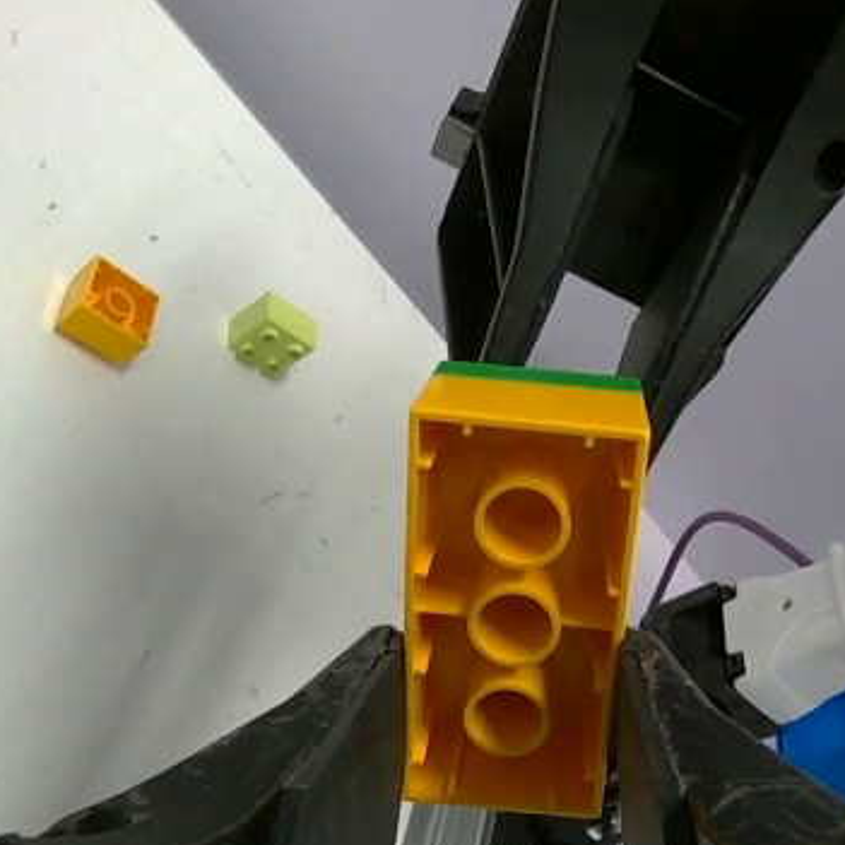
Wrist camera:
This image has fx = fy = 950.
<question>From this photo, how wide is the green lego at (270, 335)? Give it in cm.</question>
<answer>Approximately 3.8 centimeters.</answer>
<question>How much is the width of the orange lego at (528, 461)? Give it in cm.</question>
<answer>Approximately 3.1 centimeters.</answer>
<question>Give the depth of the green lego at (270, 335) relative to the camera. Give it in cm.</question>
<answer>Approximately 47.5 centimeters.</answer>
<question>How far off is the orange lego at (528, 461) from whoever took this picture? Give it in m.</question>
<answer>Approximately 0.133 meters.</answer>
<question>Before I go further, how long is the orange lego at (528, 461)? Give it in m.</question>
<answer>Approximately 0.067 meters.</answer>
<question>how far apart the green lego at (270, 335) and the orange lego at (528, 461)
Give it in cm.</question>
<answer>Approximately 38.0 centimeters.</answer>
